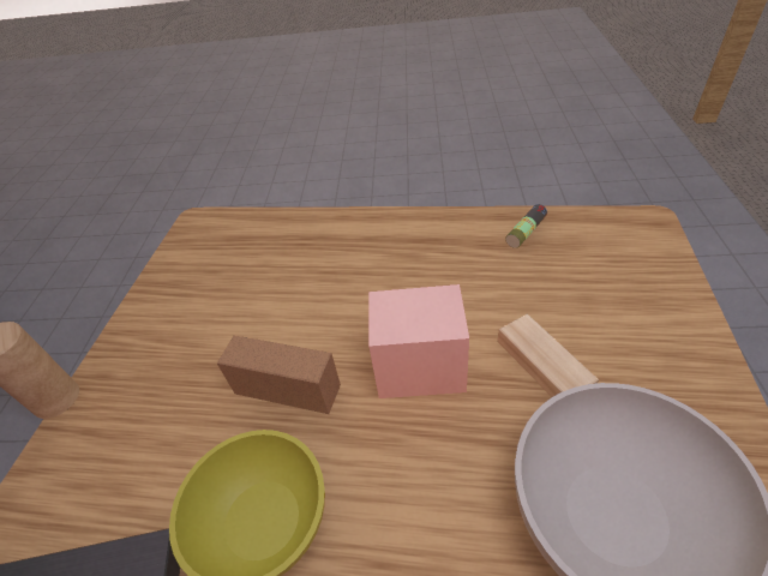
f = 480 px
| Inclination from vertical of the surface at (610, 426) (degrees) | 43 deg |
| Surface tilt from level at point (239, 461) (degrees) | 60 deg |
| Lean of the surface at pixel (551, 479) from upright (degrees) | 56 deg |
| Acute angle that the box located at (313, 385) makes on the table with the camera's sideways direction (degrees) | 16 deg |
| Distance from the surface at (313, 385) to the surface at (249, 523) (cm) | 8.3 cm |
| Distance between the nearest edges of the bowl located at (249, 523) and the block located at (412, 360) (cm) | 6.0 cm |
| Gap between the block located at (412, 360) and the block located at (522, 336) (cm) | 2.8 cm |
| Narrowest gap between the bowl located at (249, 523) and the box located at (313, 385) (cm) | 3.1 cm |
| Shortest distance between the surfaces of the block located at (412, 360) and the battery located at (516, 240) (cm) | 11.1 cm |
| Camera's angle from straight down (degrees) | 44 deg |
